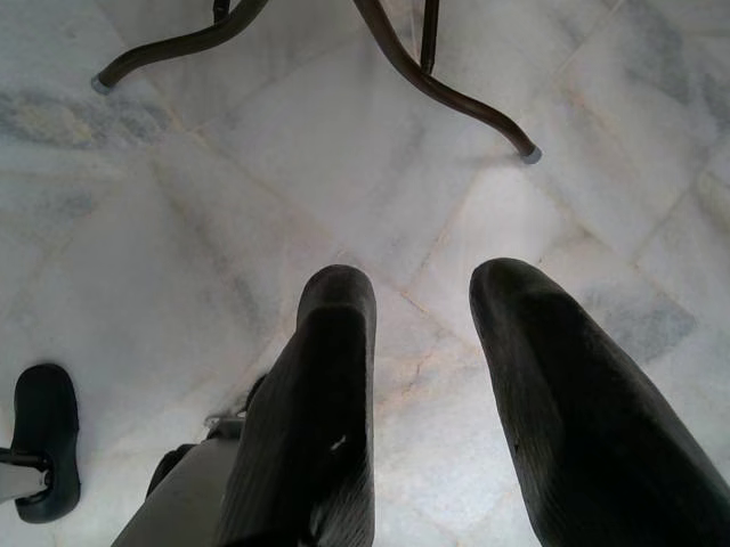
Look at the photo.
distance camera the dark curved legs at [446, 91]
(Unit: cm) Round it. That's 61cm.
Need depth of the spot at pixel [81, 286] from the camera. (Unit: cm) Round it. The camera is 61cm from the spot at pixel [81, 286].
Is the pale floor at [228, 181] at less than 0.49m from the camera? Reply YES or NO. NO
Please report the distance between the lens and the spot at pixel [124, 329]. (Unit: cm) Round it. About 61cm from the camera.
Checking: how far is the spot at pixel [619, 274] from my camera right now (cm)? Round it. Its depth is about 69cm.
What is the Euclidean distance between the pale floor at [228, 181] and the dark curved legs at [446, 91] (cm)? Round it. It's about 32cm.
